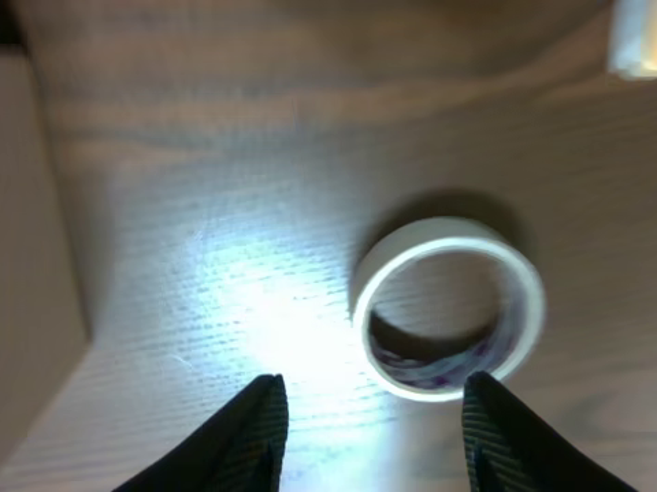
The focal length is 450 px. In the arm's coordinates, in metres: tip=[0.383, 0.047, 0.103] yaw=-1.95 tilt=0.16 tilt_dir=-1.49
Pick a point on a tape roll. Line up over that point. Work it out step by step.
Tape roll: pixel (424, 381)
Going straight down, the gripper lands at: (338, 231)
Gap right in the image ~ 0.041 m
Gap up in the image ~ -0.079 m
Image right, in the arm's axes = (cos(yaw), sin(yaw)) = (cos(-1.95), sin(-1.95)) = (-0.370, -0.929)
Image up, in the arm's axes = (-sin(yaw), cos(yaw)) = (0.929, -0.370)
Move = gap right * image right + gap up * image up = 0.041 * (-0.370, -0.929) + (-0.079) * (0.929, -0.370) = (-0.089, -0.009) m
New position = tip + move = (0.383, 0.047) + (-0.089, -0.009) = (0.294, 0.038) m
Distance to move = sqrt((-0.089)**2 + (-0.009)**2) = 0.089 m
Lined up before moving (within 0.02 m)? 0.089 >= 0.02, so no
